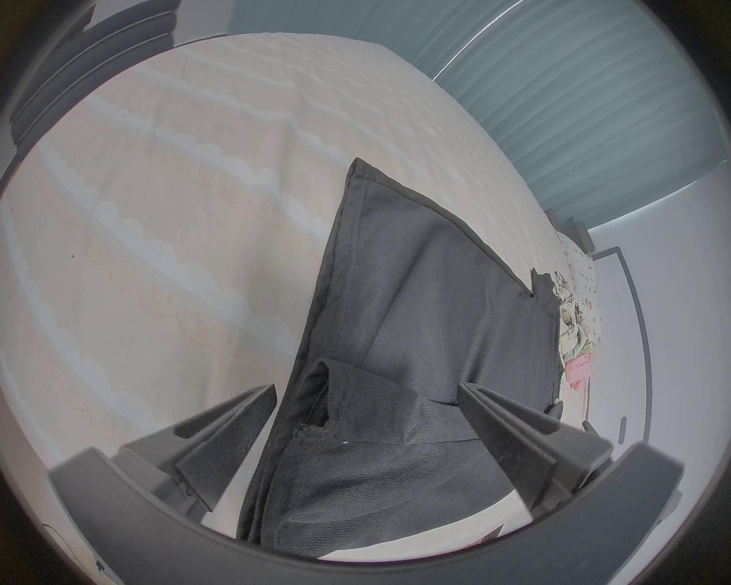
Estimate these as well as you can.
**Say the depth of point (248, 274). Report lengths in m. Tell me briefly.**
0.102 m.

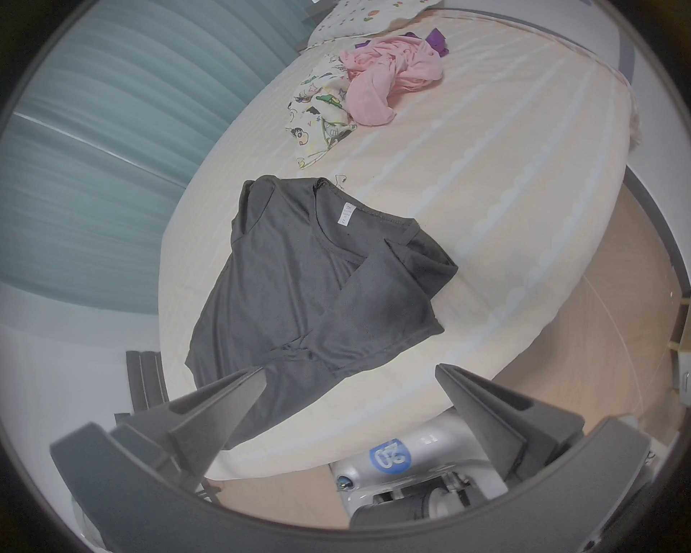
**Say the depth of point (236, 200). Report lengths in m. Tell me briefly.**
0.438 m.

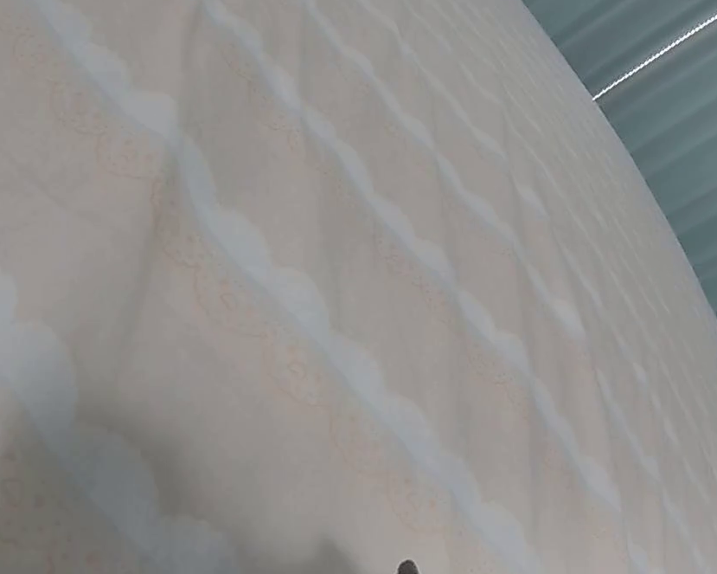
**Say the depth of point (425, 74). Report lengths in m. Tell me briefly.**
0.318 m.

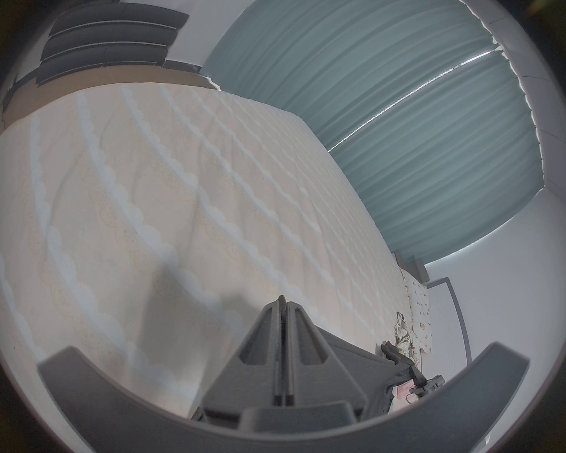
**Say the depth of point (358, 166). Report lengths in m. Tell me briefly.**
1.279 m.

